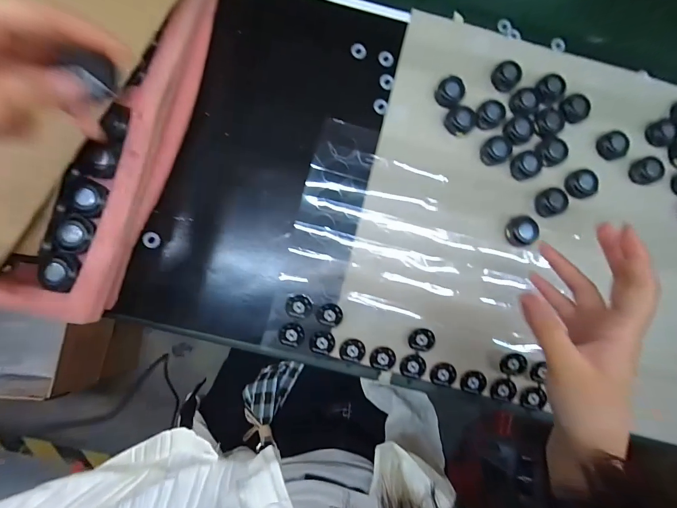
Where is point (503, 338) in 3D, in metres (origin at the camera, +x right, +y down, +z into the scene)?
(0.152, 0.078, 0.333)

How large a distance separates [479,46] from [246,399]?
0.460m

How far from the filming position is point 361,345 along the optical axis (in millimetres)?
333

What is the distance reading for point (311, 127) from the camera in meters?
0.361

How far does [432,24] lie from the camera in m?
0.375

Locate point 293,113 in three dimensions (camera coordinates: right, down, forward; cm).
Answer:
(-4.5, -14.1, 36.0)

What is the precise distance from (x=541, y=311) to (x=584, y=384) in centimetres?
4.7

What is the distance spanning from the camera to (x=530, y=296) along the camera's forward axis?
0.224m

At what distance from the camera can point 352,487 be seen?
32.8 cm

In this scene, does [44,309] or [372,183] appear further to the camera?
[372,183]

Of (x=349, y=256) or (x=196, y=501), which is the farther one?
(x=349, y=256)

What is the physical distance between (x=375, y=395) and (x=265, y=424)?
15.0 cm

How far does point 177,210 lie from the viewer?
34.2 cm

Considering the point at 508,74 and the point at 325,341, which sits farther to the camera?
the point at 508,74

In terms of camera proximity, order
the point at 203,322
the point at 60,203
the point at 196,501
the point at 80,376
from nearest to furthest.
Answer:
1. the point at 196,501
2. the point at 60,203
3. the point at 203,322
4. the point at 80,376

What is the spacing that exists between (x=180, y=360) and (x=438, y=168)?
931 millimetres

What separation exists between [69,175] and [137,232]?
6.5 centimetres

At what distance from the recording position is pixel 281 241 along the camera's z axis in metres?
0.343

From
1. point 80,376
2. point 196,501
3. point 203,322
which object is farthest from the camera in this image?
point 80,376

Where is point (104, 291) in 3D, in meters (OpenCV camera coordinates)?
(-0.190, 0.030, 0.292)

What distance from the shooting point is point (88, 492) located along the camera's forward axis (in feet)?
0.749

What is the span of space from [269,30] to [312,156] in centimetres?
12.4

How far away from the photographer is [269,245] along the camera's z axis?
34.3cm
